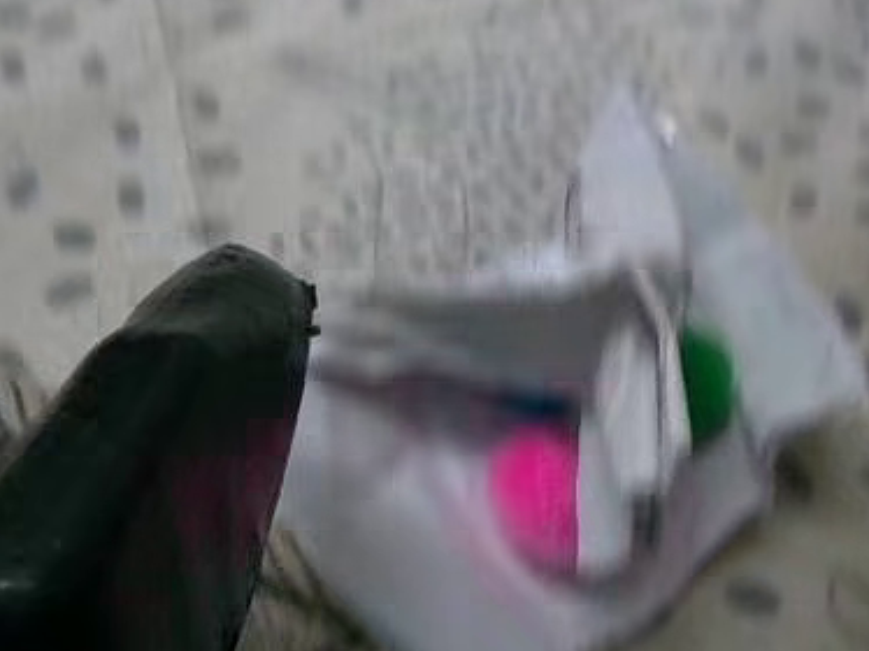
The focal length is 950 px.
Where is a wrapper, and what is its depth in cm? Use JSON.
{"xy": [568, 466], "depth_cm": 13.4}
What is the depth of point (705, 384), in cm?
14.4
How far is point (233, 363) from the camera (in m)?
0.076
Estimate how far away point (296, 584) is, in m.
0.136
